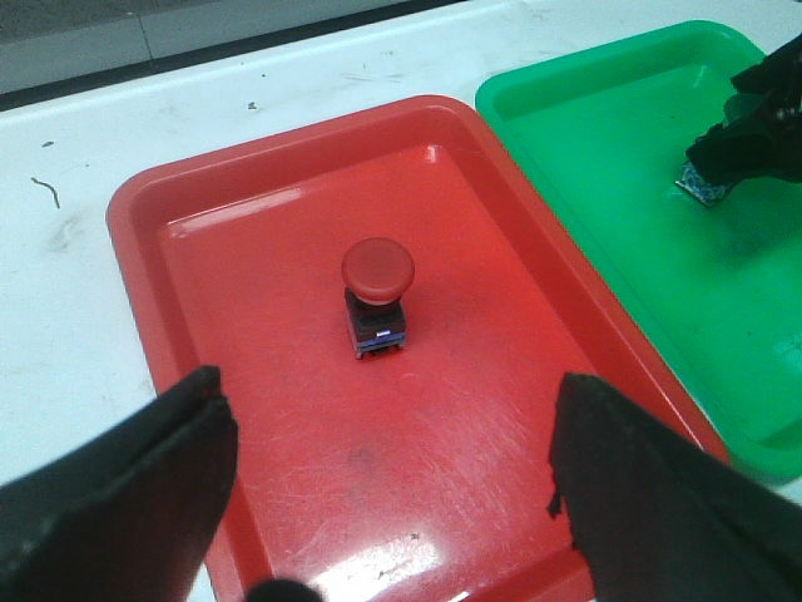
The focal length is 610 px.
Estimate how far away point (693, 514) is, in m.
0.074
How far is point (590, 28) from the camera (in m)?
0.566
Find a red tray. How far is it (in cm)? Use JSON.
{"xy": [394, 482], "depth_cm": 32.9}
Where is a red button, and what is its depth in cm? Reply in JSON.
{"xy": [377, 266], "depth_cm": 31.5}
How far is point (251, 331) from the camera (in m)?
0.373
